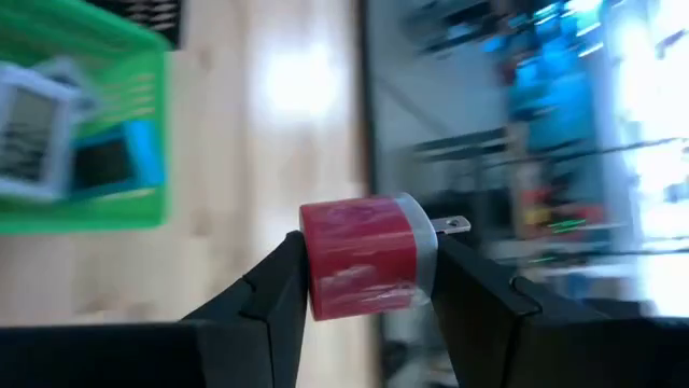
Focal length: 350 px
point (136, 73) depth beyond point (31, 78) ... 4 cm
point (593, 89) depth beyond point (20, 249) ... 313 cm
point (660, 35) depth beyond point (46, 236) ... 298 cm
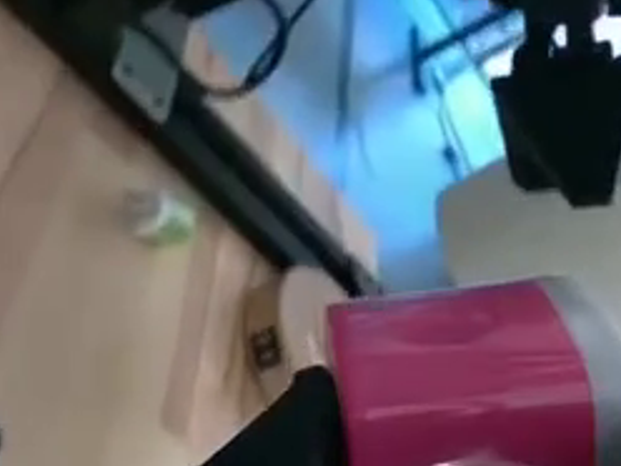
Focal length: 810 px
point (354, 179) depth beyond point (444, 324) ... 310 cm
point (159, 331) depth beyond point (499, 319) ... 44 cm
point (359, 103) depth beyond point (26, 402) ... 315 cm
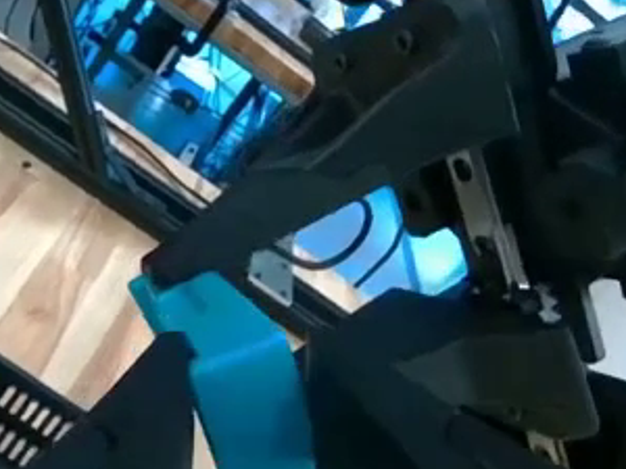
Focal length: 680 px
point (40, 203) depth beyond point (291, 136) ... 38 cm
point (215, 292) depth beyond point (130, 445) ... 6 cm
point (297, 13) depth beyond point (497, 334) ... 155 cm
